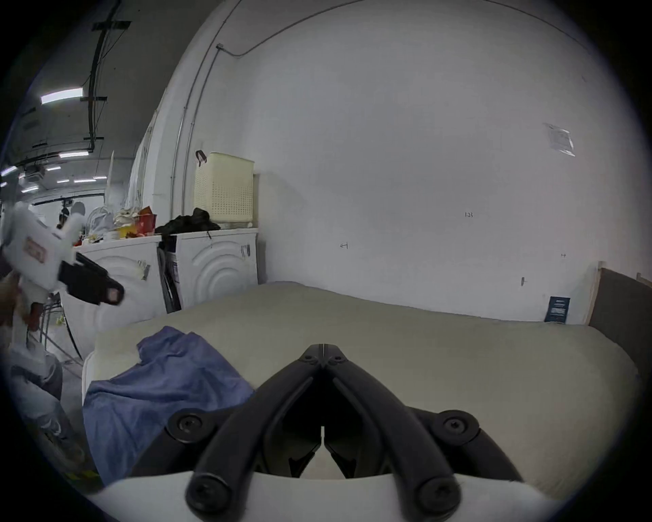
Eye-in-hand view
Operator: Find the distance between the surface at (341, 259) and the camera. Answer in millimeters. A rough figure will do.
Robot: 1078 millimeters
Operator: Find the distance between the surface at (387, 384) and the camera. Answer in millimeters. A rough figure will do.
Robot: 380 millimeters
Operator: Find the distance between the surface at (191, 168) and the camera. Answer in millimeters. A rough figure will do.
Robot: 1401 millimeters
